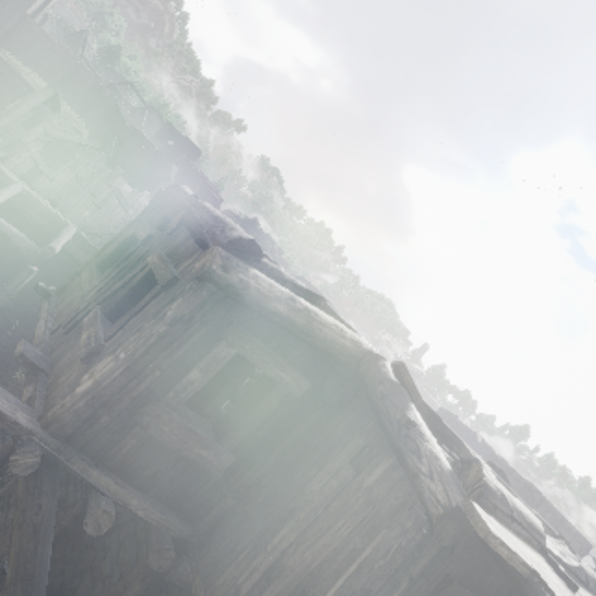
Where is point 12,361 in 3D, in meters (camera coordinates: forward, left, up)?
(19.84, 9.77, -2.06)

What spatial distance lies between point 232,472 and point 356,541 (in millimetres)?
1952

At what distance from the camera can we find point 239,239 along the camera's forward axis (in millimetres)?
6675

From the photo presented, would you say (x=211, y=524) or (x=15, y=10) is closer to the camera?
(x=211, y=524)

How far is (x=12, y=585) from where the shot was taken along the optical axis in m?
6.74

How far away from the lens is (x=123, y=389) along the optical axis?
6536 millimetres

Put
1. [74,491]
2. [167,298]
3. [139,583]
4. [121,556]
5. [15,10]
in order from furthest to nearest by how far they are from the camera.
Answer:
[15,10] → [74,491] → [121,556] → [139,583] → [167,298]

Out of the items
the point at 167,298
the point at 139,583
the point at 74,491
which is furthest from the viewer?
the point at 74,491

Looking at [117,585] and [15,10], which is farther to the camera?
[15,10]

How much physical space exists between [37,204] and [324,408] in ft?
50.8

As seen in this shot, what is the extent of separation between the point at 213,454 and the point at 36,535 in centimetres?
206

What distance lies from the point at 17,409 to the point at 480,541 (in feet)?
15.4

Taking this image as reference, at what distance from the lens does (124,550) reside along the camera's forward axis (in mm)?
7899

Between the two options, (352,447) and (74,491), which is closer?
(352,447)

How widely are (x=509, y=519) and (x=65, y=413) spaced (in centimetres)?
445

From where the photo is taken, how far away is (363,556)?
5.85 meters

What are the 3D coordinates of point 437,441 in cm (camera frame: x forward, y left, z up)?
(663, -141, -143)

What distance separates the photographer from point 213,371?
22.4 feet

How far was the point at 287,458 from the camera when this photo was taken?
739cm

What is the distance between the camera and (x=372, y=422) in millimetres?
6992

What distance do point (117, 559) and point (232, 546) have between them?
1.89 metres

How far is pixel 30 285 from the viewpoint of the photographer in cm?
1958

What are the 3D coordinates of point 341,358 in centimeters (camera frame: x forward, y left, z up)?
(746, -49, -67)
